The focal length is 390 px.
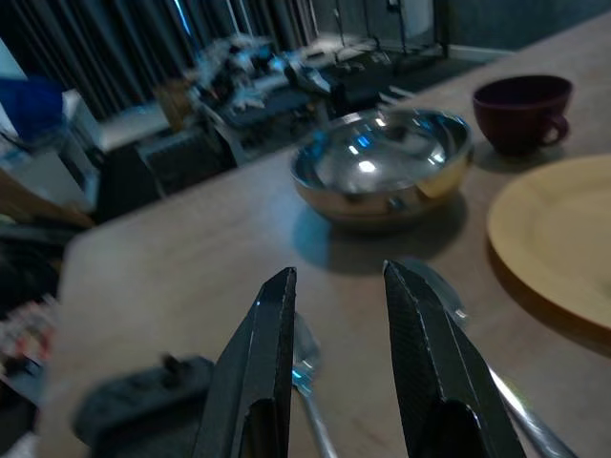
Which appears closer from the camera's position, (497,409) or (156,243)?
(497,409)

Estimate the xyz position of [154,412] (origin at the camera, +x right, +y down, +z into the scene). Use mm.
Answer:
(-93, 111, 233)

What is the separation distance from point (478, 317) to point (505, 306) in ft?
0.068

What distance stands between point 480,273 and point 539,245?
46 millimetres

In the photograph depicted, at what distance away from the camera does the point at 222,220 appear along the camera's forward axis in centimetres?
45.5

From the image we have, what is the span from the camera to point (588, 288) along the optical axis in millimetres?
243

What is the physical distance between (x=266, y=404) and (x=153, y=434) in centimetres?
20.1

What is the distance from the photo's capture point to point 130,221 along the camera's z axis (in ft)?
1.678

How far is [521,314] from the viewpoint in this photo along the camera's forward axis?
25.7cm

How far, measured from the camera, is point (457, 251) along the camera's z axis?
0.319 meters

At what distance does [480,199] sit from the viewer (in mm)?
364

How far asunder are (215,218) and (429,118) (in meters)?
0.263

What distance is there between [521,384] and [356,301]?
4.79 inches

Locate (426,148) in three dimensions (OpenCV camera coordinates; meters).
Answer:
(0.113, -0.078, 0.373)

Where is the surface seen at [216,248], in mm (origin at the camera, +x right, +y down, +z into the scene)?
(-98, 21, 412)

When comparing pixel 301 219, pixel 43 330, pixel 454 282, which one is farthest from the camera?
pixel 43 330

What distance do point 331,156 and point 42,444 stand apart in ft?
1.083

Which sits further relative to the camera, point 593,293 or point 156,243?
point 156,243

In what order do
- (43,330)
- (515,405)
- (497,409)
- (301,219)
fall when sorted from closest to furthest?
(497,409), (515,405), (301,219), (43,330)

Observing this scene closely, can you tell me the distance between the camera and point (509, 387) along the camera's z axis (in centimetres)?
21.9

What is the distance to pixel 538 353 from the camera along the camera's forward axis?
23.2cm

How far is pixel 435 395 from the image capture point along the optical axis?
67mm

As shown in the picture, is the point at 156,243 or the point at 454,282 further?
the point at 156,243
